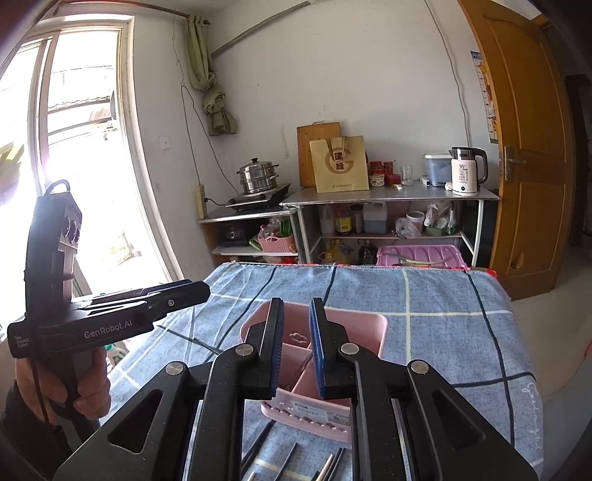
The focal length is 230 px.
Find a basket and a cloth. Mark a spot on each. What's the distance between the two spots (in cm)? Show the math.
Basket: at (272, 244), depth ≈ 137.0 cm
Cloth: at (202, 74), depth ≈ 118.7 cm
Difference across the image ≈ 134.6 cm
Depth difference = 137.0 - 118.7 = 18.3 cm
Straight-line distance = sqrt(difference across the image^2 + depth difference^2) = sqrt(134.6^2 + 18.3^2) = 135.8 cm
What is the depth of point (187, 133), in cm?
130.7
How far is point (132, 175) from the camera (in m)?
1.094
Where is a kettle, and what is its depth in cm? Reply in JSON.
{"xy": [465, 181], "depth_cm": 82.8}
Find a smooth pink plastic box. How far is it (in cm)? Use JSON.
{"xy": [299, 408], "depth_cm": 19.4}
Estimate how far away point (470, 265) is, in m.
1.005
